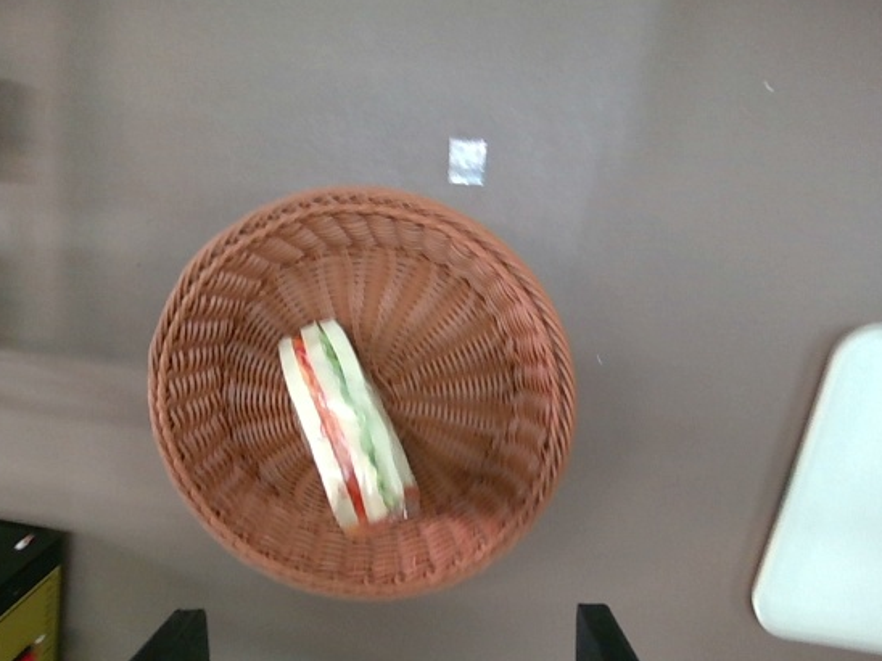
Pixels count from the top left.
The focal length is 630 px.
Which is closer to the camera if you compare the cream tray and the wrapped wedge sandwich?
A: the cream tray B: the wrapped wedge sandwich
B: the wrapped wedge sandwich
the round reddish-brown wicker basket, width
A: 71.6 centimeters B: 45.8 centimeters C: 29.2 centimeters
C: 29.2 centimeters
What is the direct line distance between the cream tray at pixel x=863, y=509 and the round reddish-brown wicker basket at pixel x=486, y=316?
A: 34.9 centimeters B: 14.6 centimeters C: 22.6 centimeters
A: 34.9 centimeters
